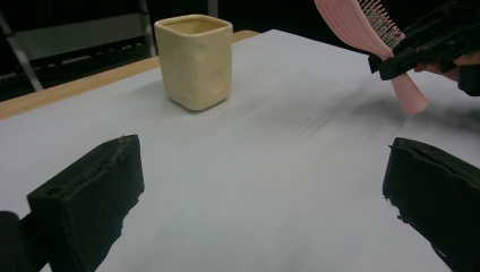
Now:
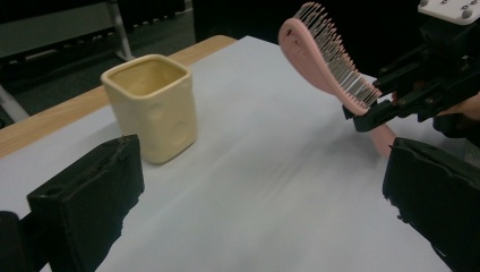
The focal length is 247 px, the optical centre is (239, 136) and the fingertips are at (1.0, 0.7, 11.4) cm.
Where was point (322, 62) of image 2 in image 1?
[356, 2]
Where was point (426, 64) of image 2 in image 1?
[447, 17]
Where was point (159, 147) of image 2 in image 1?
[198, 91]
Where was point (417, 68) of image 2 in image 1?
[439, 22]
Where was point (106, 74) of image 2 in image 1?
[160, 23]
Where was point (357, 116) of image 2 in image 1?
[383, 61]
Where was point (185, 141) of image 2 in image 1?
[220, 93]
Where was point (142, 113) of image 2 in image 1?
[189, 50]
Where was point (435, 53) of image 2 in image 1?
[456, 6]
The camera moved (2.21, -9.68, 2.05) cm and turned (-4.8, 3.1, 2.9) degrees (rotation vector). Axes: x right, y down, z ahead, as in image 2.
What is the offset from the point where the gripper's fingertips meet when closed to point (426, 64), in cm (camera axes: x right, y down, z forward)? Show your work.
Match in image 1: (447, 17)
Lens distortion: small
With the camera's turn undone = (447, 17) rotated by (4.8, -3.1, -2.9) degrees = (427, -14)
Disparity in y = -14 − 64 = -78 px
Pixels from centre = -14 − 136 = -150 px
Depth = (focal length × move down − pixels from centre × move ahead) ÷ disparity = (247 × (-9.68) − (-150) × 2.05) ÷ (-78) = (-2390.96 − (-307.5)) ÷ (-78) = -2083.46 ÷ (-78) = 26.7 cm
Right of the camera ≈ 20.4 cm
Down from the camera ≈ -7.9 cm
Offset = (right, down, depth) − fingertips = (20.4, -7.9, 26.7) − (1.0, 0.7, 11.4) = (19.4, -8.6, 15.3) cm
Between the fingers? no
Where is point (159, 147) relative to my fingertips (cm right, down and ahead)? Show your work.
Match in image 1: (198, 91)
Lens distortion: small
With the camera's turn undone = (198, 91) rotated by (4.8, -3.1, -2.9) degrees = (180, 71)
Disparity in y = 71 − 147 = -76 px
Pixels from centre = 71 − 136 = -65 px
Depth = (focal length × move down − pixels from centre × move ahead) ÷ disparity = (247 × (-9.68) − (-65) × 2.05) ÷ (-76) = (-2390.96 − (-133.25)) ÷ (-76) = -2257.71 ÷ (-76) = 29.7 cm
Right of the camera ≈ -9.8 cm
Down from the camera ≈ 1.4 cm
Offset = (right, down, depth) − fingertips = (-9.8, 1.4, 29.7) − (1.0, 0.7, 11.4) = (-10.8, 0.7, 18.3) cm
Between the fingers? no
